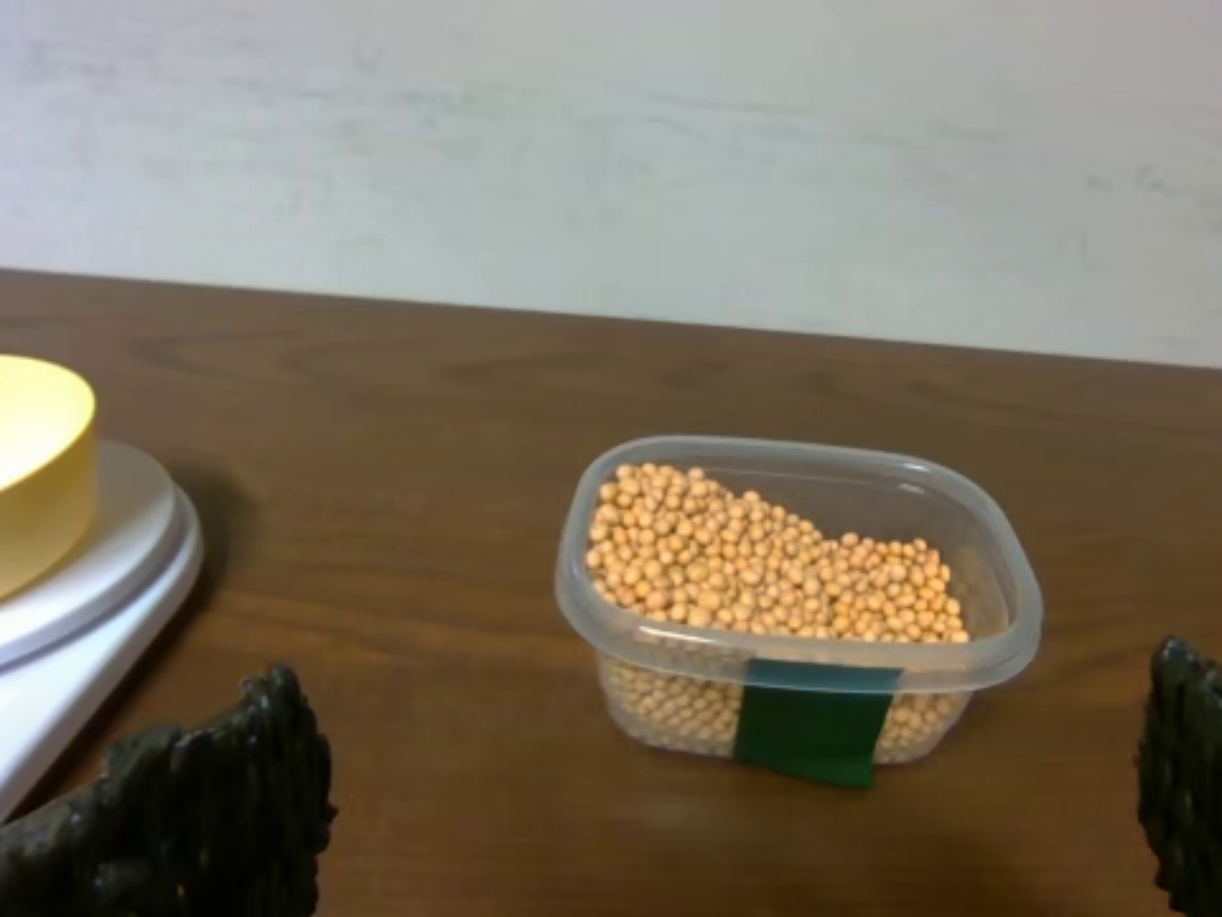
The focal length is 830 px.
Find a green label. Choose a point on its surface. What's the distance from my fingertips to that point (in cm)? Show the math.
Where the fingertips would meet: pixel (710, 757), depth ~ 9.5 cm
Green label: pixel (808, 729), depth ~ 26.9 cm
Forward = object depth - fingertip depth = 26.9 - 9.5 = 17.4 cm
Right of the fingertips ~ 3.1 cm
Down from the fingertips ~ 5.5 cm
Total distance = sqrt(forward**2 + right**2 + down**2) = sqrt(17.4**2 + 3.1**2 + 5.5**2) = 18.5 cm
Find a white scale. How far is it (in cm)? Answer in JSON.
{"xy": [16, 666], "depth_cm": 26.8}
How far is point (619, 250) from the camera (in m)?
0.589
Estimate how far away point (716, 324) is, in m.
0.619
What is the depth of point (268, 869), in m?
0.086
